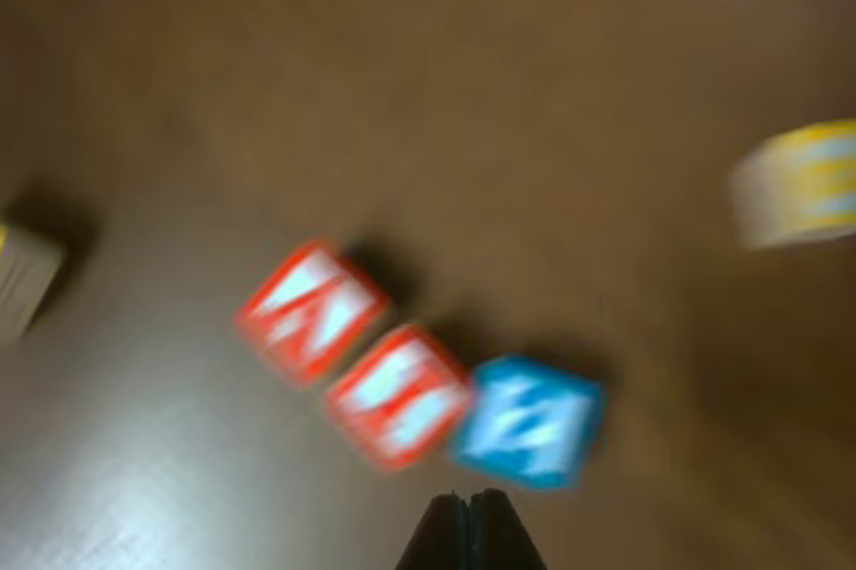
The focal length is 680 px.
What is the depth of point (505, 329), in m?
0.22
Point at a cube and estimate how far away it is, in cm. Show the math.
Pixel: (522, 438)
Edges: (509, 481), (547, 367)
Span in pixels = √((547 - 509)² + (481 - 367)²) = 120 px
Physical span ≈ 3.2 cm
Distance = focal length · physical span / span in pixels = 680 · 3.2 / 120 = 18.1 cm
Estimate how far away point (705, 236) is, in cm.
22.0
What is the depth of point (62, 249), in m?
0.22
